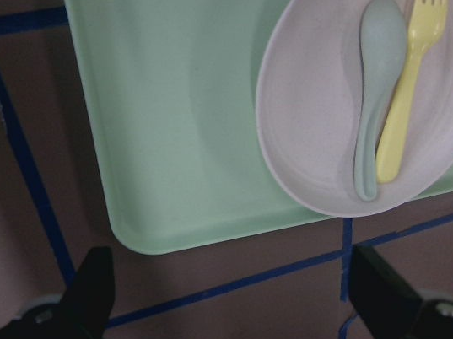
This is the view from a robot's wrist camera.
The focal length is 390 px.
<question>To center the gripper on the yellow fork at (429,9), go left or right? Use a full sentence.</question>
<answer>The yellow fork at (429,9) lies to the gripper's right.</answer>
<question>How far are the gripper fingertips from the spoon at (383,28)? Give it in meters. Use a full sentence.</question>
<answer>The distance separating the spoon at (383,28) from the fingertips is 0.212 meters.</answer>
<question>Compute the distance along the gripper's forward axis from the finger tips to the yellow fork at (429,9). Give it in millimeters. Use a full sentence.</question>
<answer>In the pointing direction, the distance still to close between the jaws and the yellow fork at (429,9) is 144 millimeters.</answer>
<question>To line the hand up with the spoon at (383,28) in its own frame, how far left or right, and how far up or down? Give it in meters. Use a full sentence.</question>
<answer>Aligning the claw with the spoon at (383,28) in the end effector's frame takes 0.113 meters right and 0.104 meters up.</answer>
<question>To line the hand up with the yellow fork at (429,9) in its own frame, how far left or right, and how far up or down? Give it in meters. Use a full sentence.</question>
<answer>To center the yellow fork at (429,9) on the tool axis, the gripper moves 0.144 meters right and 0.117 meters up.</answer>
